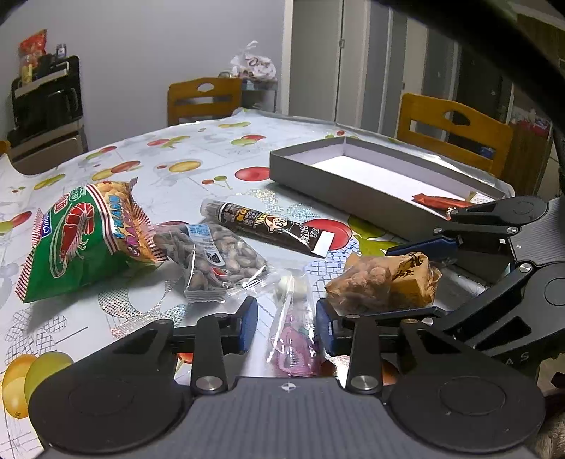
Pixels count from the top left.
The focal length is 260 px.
Prompt: Camera-to-point 368,127 range, in m?
Response: That's 2.482 meters.

Prompt: what is distance of point 137,314 to the camera
In m, please.
Response: About 0.164 meters.

Prompt: What's the distance to point 178,49 from the camera position, in m?
Response: Somewhere near 1.110 meters.

Prompt: Which lies at the greater depth: point 465,351 or point 284,237?
Response: Point 284,237, by depth.

